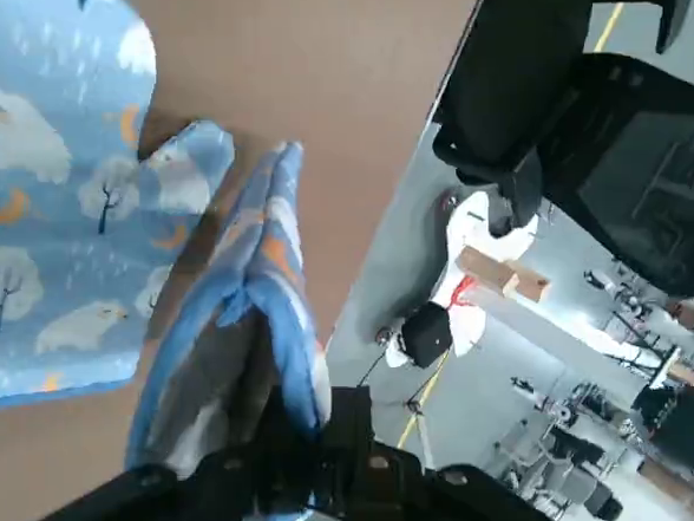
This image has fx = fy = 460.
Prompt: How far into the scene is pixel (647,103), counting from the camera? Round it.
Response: About 1.08 metres

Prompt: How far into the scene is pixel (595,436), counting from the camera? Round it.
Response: About 1.74 metres

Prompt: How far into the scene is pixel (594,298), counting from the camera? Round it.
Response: About 4.46 metres

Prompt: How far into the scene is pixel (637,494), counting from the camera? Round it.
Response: About 5.39 metres

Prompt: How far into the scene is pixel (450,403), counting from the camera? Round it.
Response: About 3.10 metres

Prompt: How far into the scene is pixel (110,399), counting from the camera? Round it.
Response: About 0.36 metres

